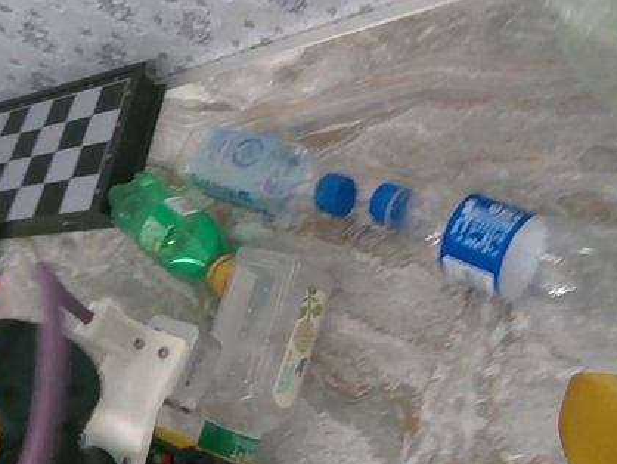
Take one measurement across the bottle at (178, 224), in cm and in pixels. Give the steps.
Physical size ≈ 5.5 cm
Edges: (153, 257), (195, 204)
Size in the image = √((195 − 153)² + (257 − 204)²) = 68 px
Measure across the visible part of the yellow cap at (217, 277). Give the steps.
Physical size ≈ 2.9 cm
Edges: (212, 290), (227, 254)
Size in the image = √((227 − 212)² + (290 − 254)²) = 39 px
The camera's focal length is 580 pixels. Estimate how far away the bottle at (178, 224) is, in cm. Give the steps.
Distance from the camera = focal length × physical size ÷ size in the image = 580 × 5.5 ÷ 68 = 46.9 cm
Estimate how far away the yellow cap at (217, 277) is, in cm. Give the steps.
Distance from the camera = focal length × physical size ÷ size in the image = 580 × 2.9 ÷ 39 = 43.1 cm
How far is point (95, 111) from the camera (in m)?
0.630
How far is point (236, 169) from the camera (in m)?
0.464
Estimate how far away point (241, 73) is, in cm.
60.8
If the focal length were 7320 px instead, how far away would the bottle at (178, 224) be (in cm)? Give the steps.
Distance from the camera = focal length × physical size ÷ size in the image = 7320 × 5.5 ÷ 68 = 592.1 cm
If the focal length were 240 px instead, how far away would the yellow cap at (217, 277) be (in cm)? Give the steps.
Distance from the camera = focal length × physical size ÷ size in the image = 240 × 2.9 ÷ 39 = 17.8 cm
